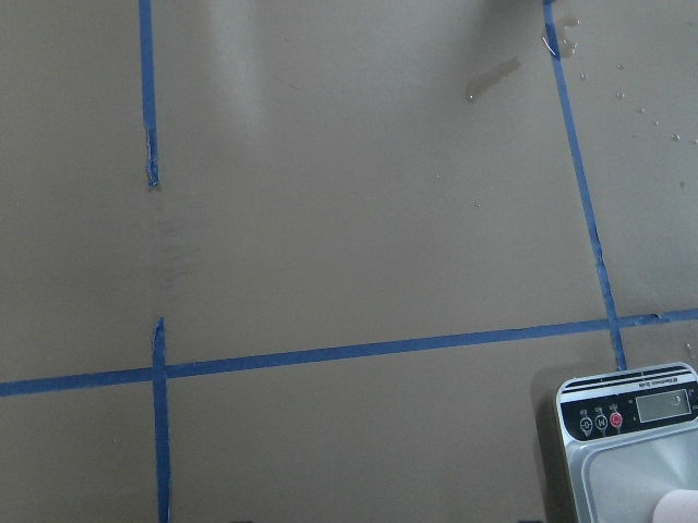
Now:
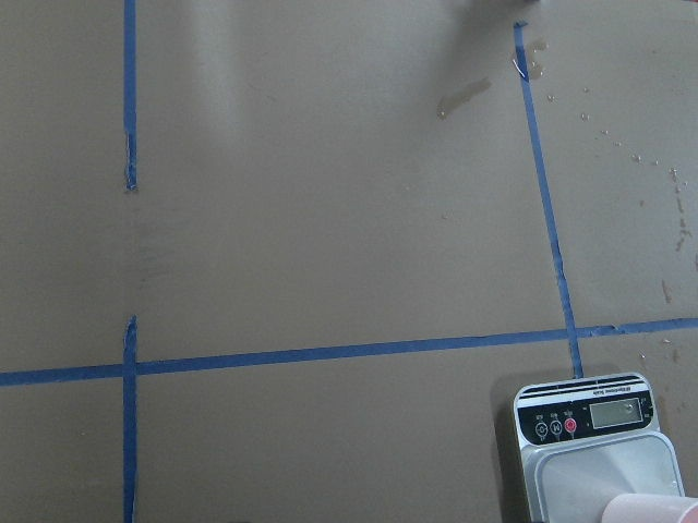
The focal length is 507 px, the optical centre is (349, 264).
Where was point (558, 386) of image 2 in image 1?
[602, 379]
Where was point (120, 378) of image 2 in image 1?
[149, 382]
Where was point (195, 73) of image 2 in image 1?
[214, 63]
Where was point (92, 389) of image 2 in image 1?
[121, 394]
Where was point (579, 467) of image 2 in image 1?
[628, 464]
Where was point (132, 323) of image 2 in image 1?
[160, 324]
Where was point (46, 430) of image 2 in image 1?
[76, 438]
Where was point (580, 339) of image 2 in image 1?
[623, 329]
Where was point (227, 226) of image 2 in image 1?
[253, 221]
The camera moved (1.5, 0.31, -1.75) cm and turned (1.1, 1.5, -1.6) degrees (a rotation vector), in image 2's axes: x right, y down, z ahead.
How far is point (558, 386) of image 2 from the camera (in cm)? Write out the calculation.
Match in image 1: (602, 379)
Lens distortion: small
Corrected for the turn = (602, 379) rotated by (-1.1, -1.5, 1.6) degrees = (583, 395)
Parallax in x = 583 - 558 = 25 px
Pixels from centre = 583 - 349 = 234 px
Depth = (focal length * move right - pixels from centre * move ahead) / parallax = (507 * 1.5 - 234 * (-1.75)) / 25 = (760.5 - (-409.5)) / 25 = 1170 / 25 = 46.8 cm
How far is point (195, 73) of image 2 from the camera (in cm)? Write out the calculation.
Match in image 1: (214, 63)
Lens distortion: small
Corrected for the turn = (214, 63) rotated by (-1.1, -1.5, 1.6) degrees = (206, 69)
Parallax in x = 206 - 195 = 11 px
Pixels from centre = 206 - 349 = -143 px
Depth = (focal length * move right - pixels from centre * move ahead) / parallax = (507 * 1.5 - (-143) * (-1.75)) / 11 = (760.5 - 250.25) / 11 = 510.25 / 11 = 46.4 cm
